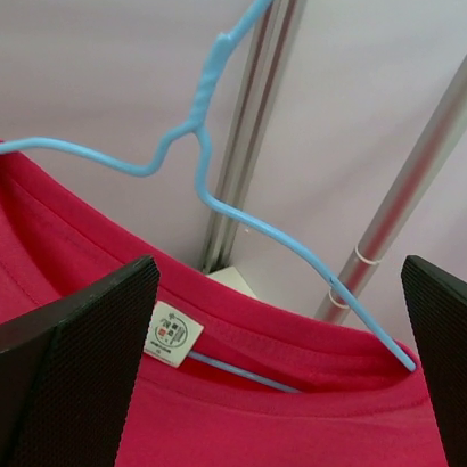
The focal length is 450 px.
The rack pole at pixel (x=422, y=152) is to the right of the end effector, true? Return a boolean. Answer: true
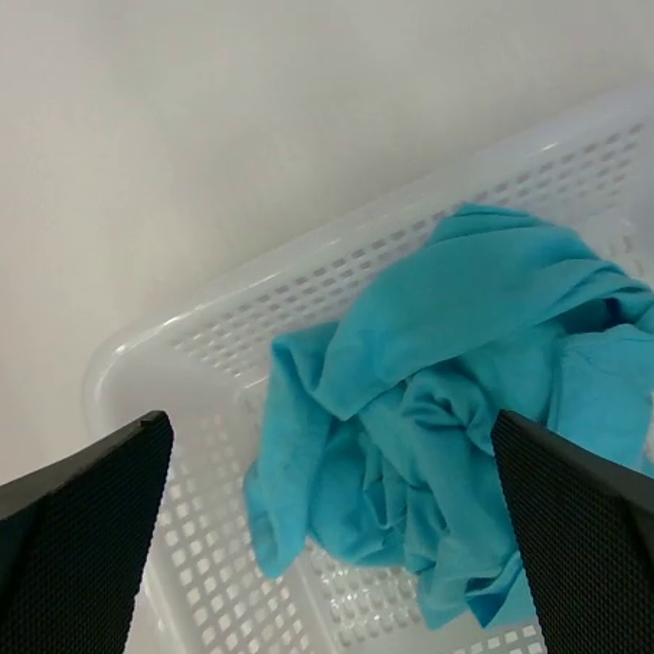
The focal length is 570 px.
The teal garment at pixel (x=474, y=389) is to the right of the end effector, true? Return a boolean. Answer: true
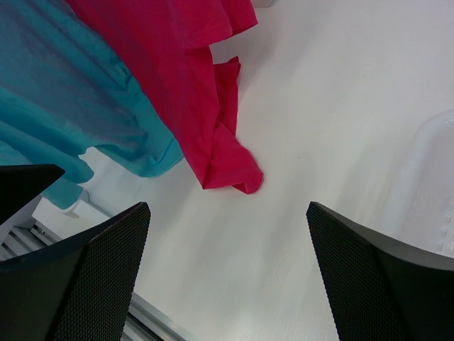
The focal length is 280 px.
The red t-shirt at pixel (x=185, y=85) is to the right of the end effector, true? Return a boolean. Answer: false
